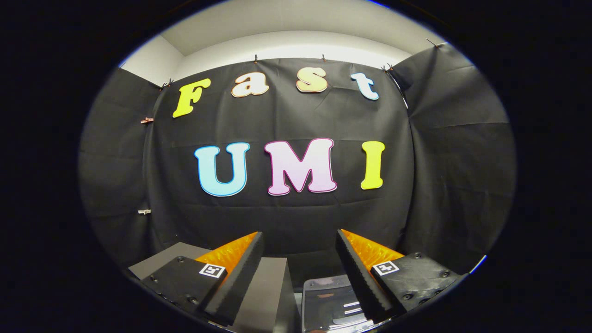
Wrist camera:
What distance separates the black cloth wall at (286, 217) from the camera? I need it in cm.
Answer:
Approx. 79.6 cm
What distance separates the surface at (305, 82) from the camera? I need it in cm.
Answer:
Approx. 82.7 cm
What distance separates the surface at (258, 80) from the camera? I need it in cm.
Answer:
Approx. 79.7 cm
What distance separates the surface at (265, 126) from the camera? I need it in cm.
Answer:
Approx. 80.2 cm
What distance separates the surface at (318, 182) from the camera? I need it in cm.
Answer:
Approx. 81.9 cm
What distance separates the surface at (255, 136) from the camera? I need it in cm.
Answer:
Approx. 79.6 cm
